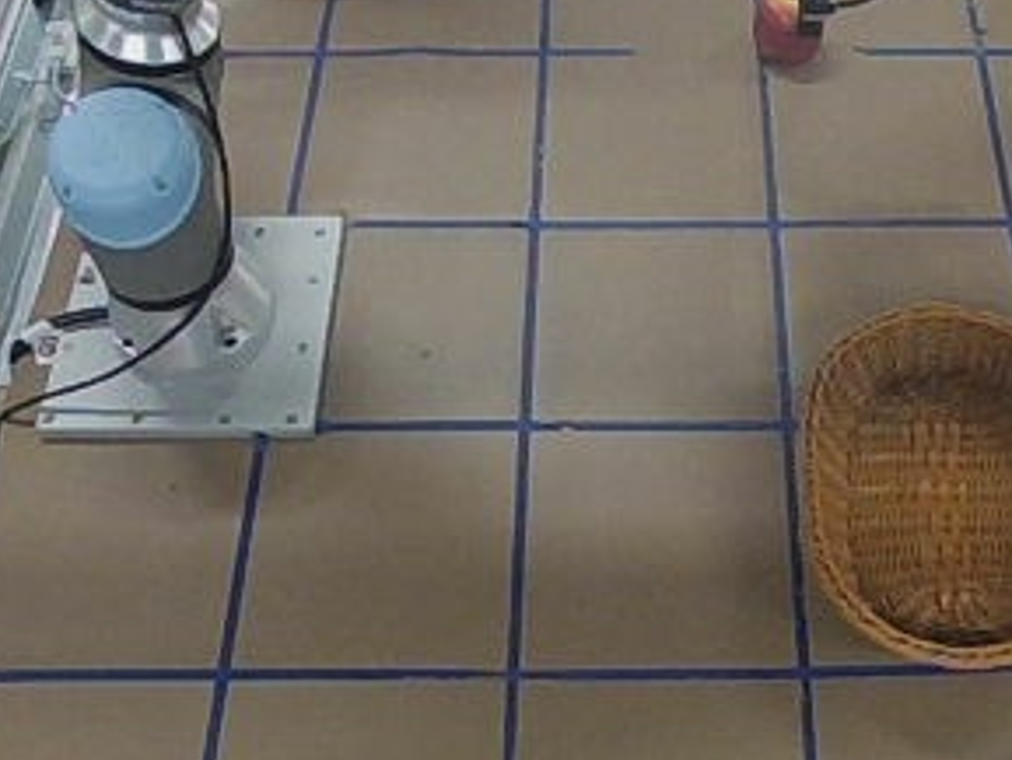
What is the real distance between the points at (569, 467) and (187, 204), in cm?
38.5
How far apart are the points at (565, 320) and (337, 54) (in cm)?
44.2
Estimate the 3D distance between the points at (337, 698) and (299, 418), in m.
0.274
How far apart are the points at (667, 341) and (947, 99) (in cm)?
43.3
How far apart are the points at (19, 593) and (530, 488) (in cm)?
44.2
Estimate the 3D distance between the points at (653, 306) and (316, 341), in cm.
32.1
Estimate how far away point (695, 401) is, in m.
1.193
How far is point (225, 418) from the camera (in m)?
1.179
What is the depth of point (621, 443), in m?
1.172
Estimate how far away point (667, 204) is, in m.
1.306
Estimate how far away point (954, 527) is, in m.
1.107
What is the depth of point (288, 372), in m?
1.194
